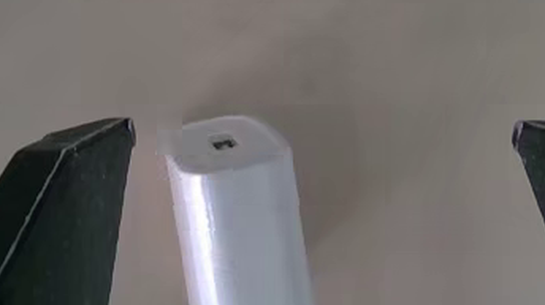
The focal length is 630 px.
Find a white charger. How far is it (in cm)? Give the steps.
Location: (238, 245)
Opposite edges: (183, 259), (304, 239)
Size in pixels = √((304 − 183)² + (259 − 239)²) = 123 px
Actual size ≈ 2.5 cm
Distance from the camera = focal length × actual size / size in pixels = 630 × 2.5 / 123 = 12.8 cm
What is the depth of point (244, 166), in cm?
12.0
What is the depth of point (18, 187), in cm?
7.0
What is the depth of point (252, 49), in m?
0.149
